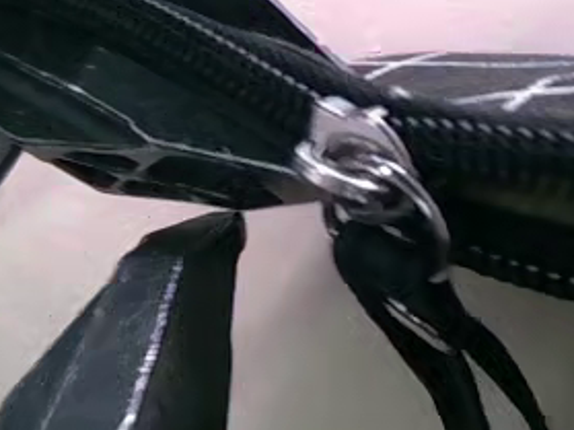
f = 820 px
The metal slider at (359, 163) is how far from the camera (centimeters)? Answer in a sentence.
Its depth is about 7.3 cm.

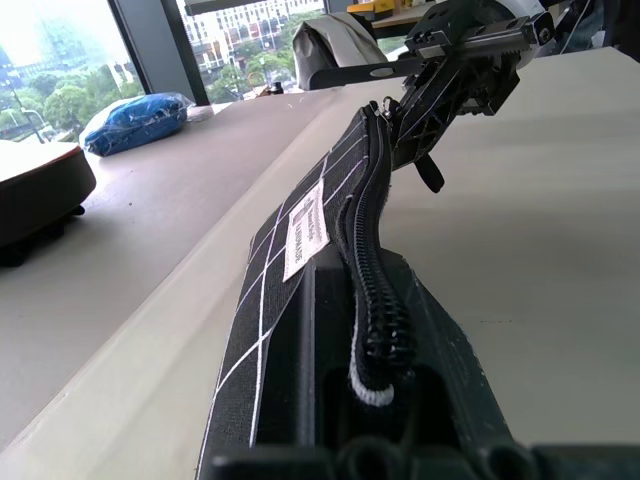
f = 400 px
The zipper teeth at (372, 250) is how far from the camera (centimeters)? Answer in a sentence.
Its depth is about 7.9 cm.

